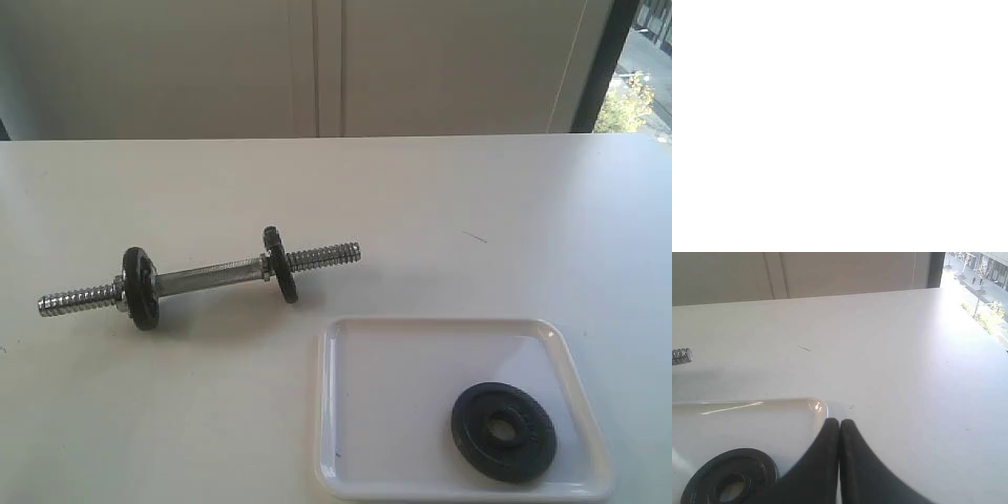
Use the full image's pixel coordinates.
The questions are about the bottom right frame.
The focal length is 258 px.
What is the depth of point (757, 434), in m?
0.335
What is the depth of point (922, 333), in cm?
50.3
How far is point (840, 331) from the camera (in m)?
0.547
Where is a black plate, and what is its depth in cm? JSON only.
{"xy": [727, 479], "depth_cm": 27.2}
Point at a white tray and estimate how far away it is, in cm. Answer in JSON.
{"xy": [750, 409], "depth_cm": 37.3}
